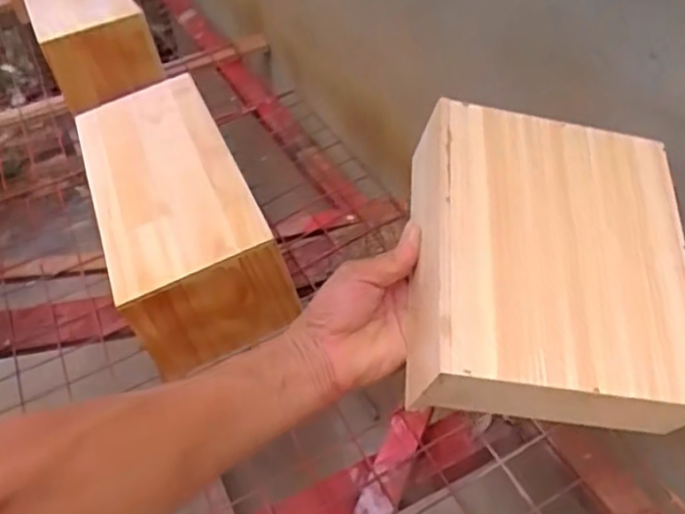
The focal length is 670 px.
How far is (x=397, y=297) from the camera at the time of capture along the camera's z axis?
520mm

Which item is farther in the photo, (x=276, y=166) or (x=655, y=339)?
(x=276, y=166)

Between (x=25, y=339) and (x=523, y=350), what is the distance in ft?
2.768

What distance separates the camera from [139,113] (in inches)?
44.21

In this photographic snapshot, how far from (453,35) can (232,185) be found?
2.969 feet

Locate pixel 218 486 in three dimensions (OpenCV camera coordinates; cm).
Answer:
(-13.8, 25.6, 75.3)

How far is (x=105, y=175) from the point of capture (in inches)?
40.22

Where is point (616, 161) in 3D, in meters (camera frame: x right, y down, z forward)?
(0.209, -0.073, 0.508)

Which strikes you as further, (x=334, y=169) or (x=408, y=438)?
(x=334, y=169)

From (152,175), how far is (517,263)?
73.0 cm

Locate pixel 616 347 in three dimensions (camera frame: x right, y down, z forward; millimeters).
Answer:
(179, 59, 436)

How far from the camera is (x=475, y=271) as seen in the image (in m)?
0.442

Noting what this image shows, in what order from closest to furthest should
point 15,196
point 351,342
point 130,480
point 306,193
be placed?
1. point 130,480
2. point 351,342
3. point 306,193
4. point 15,196

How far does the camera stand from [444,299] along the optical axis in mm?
430

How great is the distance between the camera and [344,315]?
48.8 cm

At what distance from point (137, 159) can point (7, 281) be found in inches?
11.55

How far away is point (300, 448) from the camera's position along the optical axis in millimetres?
771

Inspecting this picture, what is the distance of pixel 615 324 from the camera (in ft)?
1.458

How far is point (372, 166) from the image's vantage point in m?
1.056

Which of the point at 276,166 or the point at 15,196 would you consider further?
the point at 15,196

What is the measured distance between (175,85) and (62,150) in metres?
1.663

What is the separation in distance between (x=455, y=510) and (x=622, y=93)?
95.1 centimetres

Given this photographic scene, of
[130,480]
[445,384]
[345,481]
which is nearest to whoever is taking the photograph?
[130,480]
